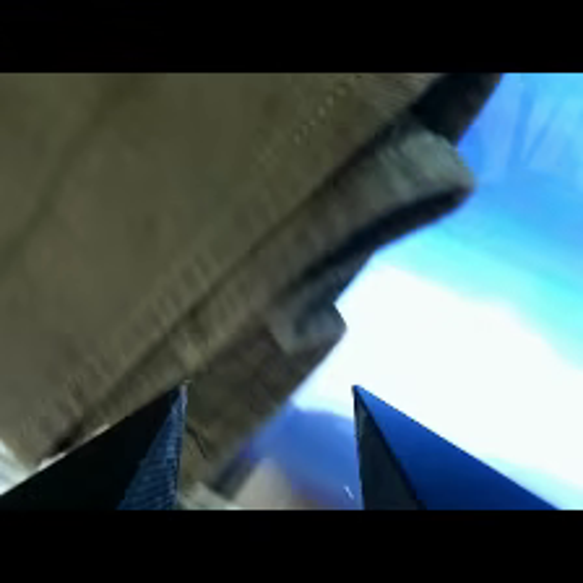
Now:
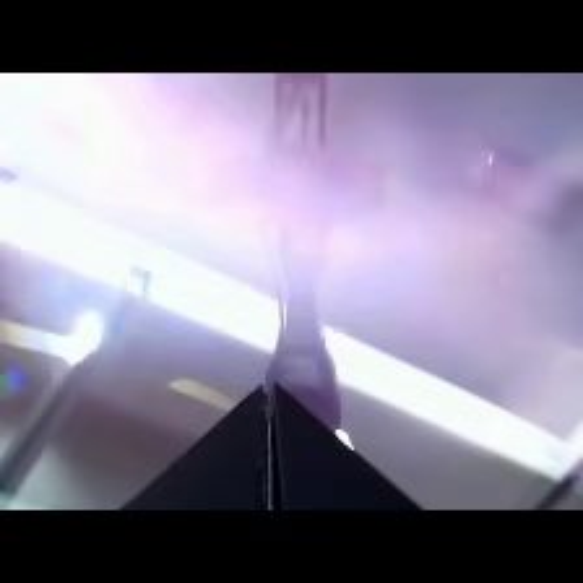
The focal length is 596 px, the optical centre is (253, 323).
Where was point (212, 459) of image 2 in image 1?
on the gripper
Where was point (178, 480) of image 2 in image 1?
on the gripper
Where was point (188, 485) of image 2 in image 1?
on the gripper
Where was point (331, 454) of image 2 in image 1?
on the gripper
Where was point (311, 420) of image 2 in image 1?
on the gripper
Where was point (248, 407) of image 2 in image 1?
on the gripper
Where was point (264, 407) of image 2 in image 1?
on the gripper
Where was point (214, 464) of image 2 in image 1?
on the gripper
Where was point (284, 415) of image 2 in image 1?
on the gripper
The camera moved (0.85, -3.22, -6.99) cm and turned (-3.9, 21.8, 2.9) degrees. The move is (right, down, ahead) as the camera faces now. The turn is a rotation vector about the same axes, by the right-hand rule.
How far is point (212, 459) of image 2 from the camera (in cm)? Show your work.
In image 1: it moves with the camera, so can't triangulate
Depth by eye ≈ 11.7 cm
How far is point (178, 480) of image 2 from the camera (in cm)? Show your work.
In image 1: it moves with the camera, so can't triangulate
Depth by eye ≈ 10.9 cm
